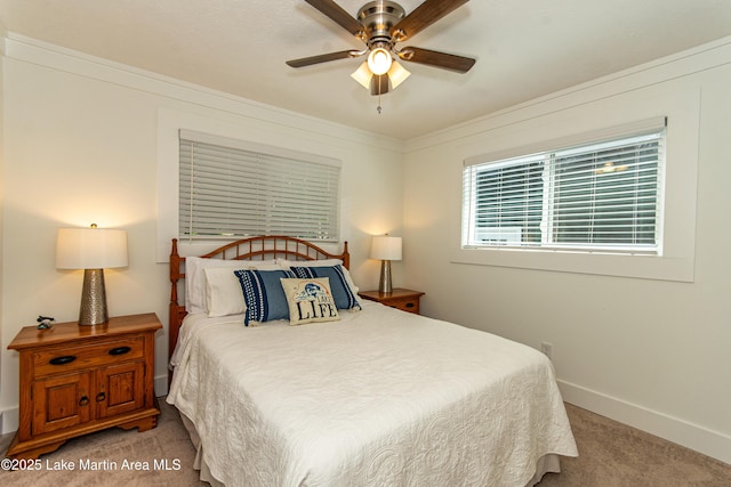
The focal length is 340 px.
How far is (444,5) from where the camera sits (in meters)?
1.33

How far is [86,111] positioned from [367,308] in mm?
2489

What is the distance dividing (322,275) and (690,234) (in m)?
2.49

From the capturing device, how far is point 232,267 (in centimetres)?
259

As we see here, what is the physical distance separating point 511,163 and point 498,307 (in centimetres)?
135

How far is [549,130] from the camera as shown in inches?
110

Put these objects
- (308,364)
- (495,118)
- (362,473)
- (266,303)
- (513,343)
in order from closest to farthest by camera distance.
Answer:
1. (362,473)
2. (308,364)
3. (513,343)
4. (266,303)
5. (495,118)

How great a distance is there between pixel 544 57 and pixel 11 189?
3522mm

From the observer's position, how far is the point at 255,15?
1.83 meters

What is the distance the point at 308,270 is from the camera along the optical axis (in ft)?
8.87

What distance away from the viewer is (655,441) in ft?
7.07

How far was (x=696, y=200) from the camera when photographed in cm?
210

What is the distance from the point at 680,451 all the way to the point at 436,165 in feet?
9.68

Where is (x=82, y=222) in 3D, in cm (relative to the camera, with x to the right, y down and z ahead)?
(-196, -14, 232)

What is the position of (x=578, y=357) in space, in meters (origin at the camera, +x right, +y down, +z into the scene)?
(1.66, 0.89, 2.62)

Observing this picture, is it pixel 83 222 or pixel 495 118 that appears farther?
pixel 495 118

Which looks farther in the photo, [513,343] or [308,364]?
[513,343]

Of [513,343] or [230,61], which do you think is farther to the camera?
[230,61]

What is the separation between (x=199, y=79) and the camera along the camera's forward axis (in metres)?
2.60

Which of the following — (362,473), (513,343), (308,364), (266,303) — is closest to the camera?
(362,473)

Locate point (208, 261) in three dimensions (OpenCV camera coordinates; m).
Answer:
(-1.21, 0.14, 2.59)

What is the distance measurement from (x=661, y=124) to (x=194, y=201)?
3435mm

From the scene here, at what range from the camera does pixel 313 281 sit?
8.28ft
